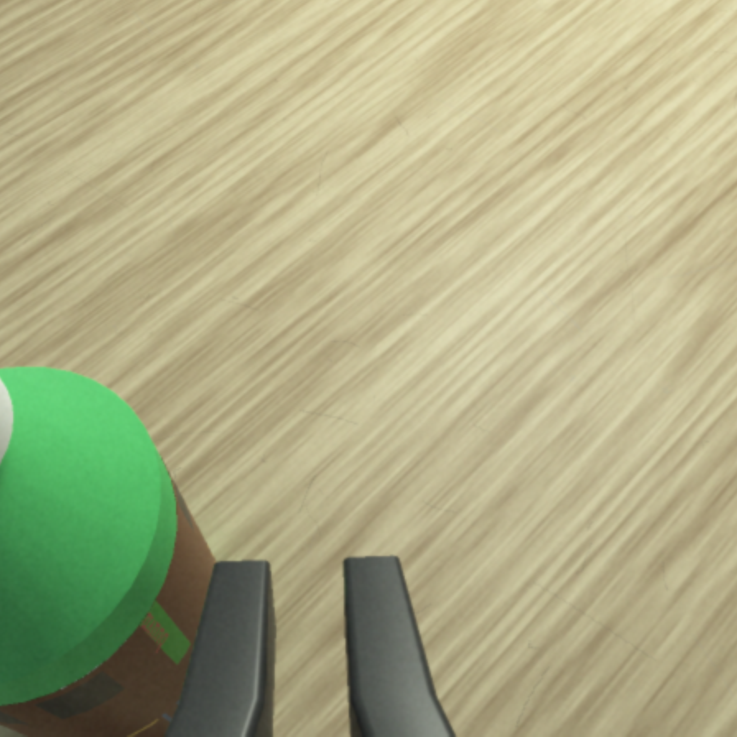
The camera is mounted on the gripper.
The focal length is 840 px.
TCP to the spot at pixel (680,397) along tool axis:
14.4 cm.
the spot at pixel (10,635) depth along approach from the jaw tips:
2.0 cm.
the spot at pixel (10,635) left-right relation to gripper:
Left.
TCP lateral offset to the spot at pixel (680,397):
Right by 11.8 cm.
